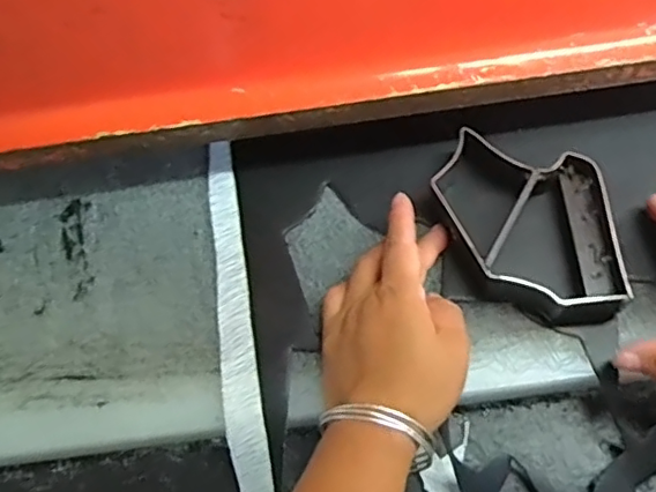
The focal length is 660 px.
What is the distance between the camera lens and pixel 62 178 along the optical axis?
482 mm

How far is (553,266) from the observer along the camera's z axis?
43.2 cm

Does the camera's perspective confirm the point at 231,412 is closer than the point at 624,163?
Yes

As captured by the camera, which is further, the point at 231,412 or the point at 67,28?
the point at 231,412

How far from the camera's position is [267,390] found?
423mm

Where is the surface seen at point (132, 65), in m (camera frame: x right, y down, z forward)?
(-0.119, -0.112, 0.404)

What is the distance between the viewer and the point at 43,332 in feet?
1.473

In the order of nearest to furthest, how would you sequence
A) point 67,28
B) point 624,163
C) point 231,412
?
point 67,28 < point 231,412 < point 624,163

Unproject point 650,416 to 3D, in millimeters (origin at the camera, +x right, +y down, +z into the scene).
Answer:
(213, 111, 426)

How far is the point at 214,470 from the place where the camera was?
43.4cm

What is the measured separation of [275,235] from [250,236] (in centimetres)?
1.8

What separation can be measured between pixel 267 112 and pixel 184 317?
5.76 inches

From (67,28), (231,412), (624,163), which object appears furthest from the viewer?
(624,163)

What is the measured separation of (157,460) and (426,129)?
0.974 ft

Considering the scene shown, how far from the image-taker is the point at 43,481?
0.453 m

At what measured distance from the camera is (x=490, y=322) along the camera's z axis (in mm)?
425

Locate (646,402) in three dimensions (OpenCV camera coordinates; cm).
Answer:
(21.2, 10.3, 43.0)

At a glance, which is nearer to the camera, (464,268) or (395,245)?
(395,245)

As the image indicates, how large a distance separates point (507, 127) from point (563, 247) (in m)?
0.104

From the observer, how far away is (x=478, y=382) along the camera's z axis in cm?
41.1

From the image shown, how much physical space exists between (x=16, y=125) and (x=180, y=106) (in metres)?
0.101

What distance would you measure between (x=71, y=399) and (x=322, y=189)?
21.4cm

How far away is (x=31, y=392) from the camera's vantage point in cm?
43.5
